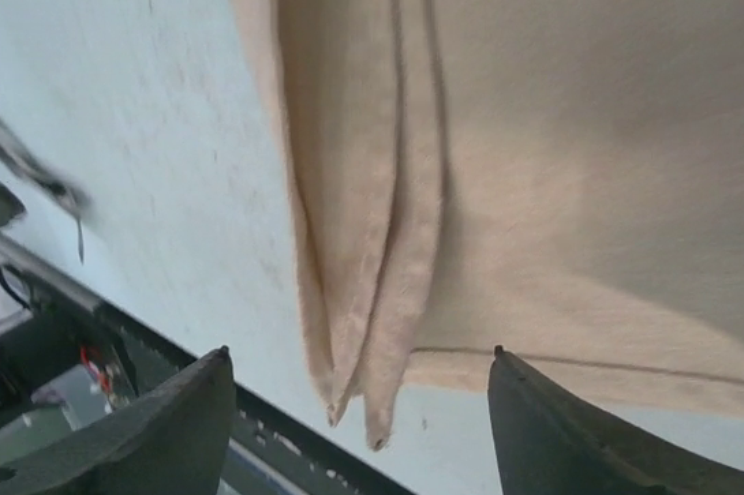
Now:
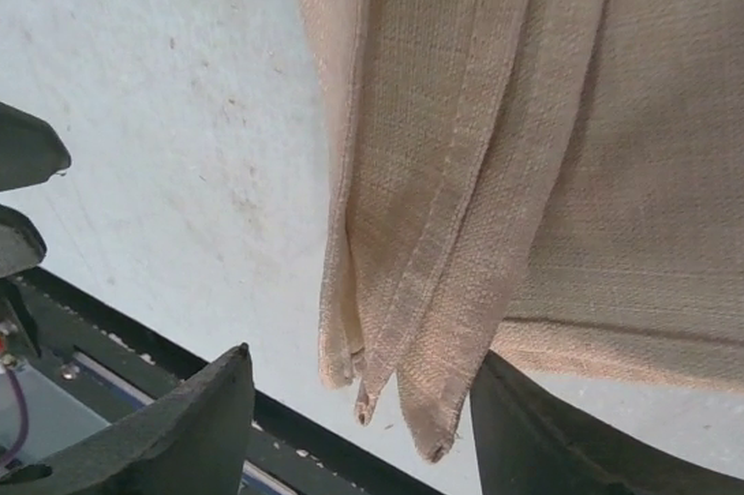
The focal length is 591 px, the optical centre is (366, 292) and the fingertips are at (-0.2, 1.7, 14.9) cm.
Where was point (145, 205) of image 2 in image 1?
[206, 269]
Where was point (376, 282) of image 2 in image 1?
[336, 322]
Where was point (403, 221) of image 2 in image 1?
[348, 278]
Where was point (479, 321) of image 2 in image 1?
[400, 346]
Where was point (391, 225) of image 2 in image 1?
[343, 281]
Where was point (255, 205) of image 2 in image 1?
[276, 268]
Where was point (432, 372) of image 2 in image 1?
[375, 386]
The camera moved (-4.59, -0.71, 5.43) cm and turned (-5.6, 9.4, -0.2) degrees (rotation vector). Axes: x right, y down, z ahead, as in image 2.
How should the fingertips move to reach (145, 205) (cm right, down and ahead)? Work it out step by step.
Match in image 1: (206, 269)
Lens distortion: small
Without the rotation = (206, 269) rotated by (5.6, -9.4, 0.2) degrees = (94, 207)
Shift in x = 94 - 145 = -51 px
Pixels from centre = 94 - 366 = -272 px
Depth = (focal length × move right - pixels from centre × move ahead) / shift = (591 × (-4.59) - (-272) × 5.43) / (-51) = (-2712.69 - (-1476.96)) / (-51) = -1235.73 / (-51) = 24.2 cm
Right of the camera = (x - centre x) × depth / focal length = (145 - 366) × 24.2 / 591 = -9.0 cm
Down from the camera = (y - centre y) × depth / focal length = (205 - 292) × 24.2 / 591 = -3.6 cm
From the fingertips = (right, down, depth) - fingertips = (-9.0, -3.6, 24.2) - (-0.2, 1.7, 14.9) = (-8.8, -5.3, 9.3) cm
Is that point where the fingertips would close? no
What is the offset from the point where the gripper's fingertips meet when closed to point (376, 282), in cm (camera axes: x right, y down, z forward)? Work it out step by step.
Match in image 1: (336, 322)
Lens distortion: small
Without the rotation = (336, 322) rotated by (5.6, -9.4, 0.2) degrees = (237, 264)
Shift in x = 237 - 376 = -139 px
Pixels from centre = 237 - 366 = -129 px
Depth = (focal length × move right - pixels from centre × move ahead) / shift = (591 × (-4.59) - (-129) × 5.43) / (-139) = (-2712.69 - (-700.47)) / (-139) = -2012.22 / (-139) = 14.5 cm
Right of the camera = (x - centre x) × depth / focal length = (376 - 366) × 14.5 / 591 = 0.2 cm
Down from the camera = (y - centre y) × depth / focal length = (282 - 292) × 14.5 / 591 = -0.2 cm
From the fingertips = (right, down, depth) - fingertips = (0.2, -0.2, 14.5) - (-0.2, 1.7, 14.9) = (0.4, -1.9, -0.4) cm
Is that point where the fingertips would close? maybe
